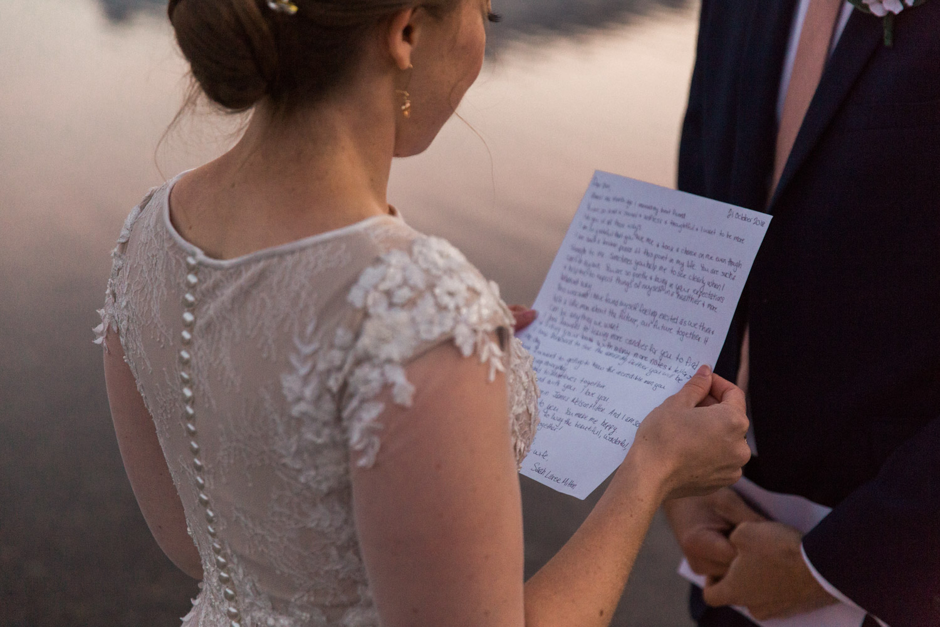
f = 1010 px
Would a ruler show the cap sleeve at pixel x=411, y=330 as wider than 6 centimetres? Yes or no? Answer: Yes
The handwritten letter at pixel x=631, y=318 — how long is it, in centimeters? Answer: 28.3
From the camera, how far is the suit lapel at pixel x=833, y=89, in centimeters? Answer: 90.9
